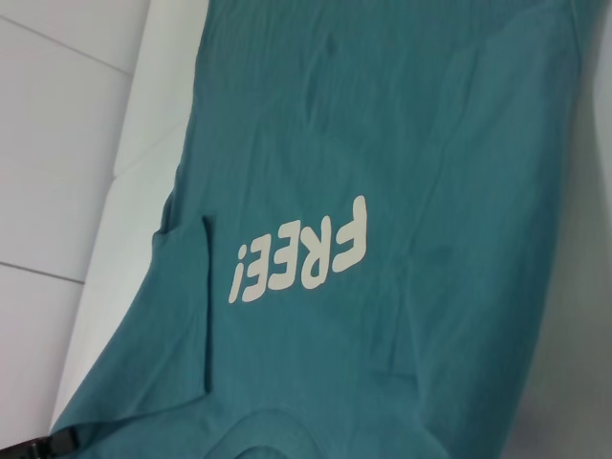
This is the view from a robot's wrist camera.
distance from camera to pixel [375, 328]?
Maybe 332 millimetres.

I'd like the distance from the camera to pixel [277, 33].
567 millimetres.

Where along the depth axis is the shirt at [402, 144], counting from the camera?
361 millimetres from the camera.

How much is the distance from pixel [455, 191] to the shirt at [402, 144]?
Somewhere around 64 millimetres.

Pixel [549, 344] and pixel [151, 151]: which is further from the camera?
Pixel [151, 151] is the farther one.

